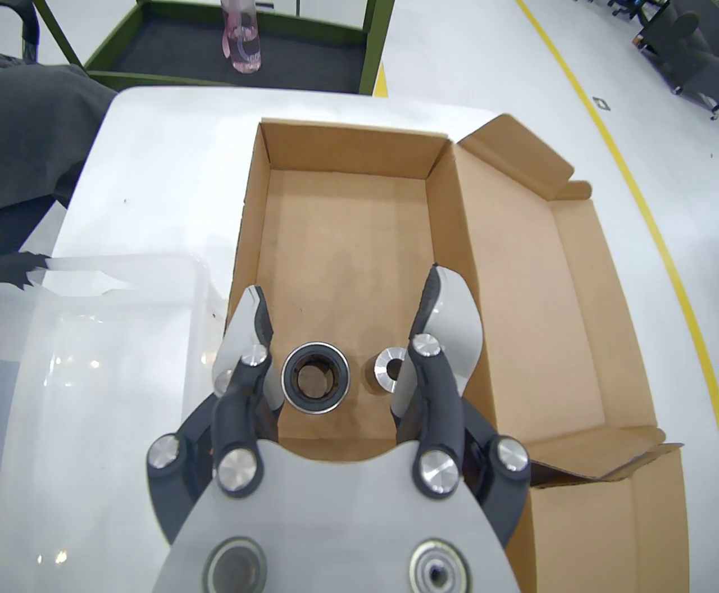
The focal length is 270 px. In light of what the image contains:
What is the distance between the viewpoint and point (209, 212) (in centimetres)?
31.4

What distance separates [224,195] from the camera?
323 mm

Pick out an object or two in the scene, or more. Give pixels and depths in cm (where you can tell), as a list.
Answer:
- metal bushing [387,369]: 23.1 cm
- bearing ring [315,376]

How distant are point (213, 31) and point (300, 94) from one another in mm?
609

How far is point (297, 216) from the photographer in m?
0.319

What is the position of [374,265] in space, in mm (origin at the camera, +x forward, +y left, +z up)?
(309, -25, 24)

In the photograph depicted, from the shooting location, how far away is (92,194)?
0.306 metres

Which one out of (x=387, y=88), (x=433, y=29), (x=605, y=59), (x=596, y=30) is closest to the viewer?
(x=387, y=88)

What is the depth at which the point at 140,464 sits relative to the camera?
226mm

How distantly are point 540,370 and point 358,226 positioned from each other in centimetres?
24.2

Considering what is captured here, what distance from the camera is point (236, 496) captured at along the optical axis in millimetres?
52

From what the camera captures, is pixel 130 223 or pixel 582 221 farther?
pixel 582 221

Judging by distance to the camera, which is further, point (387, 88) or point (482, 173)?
point (387, 88)

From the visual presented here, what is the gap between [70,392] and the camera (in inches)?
9.32

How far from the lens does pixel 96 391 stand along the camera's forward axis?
0.240 meters

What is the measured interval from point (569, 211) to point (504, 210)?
0.533ft

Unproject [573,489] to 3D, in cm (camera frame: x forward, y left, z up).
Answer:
(21.0, -19.1, -17.5)

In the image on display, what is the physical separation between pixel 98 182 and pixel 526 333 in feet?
1.688
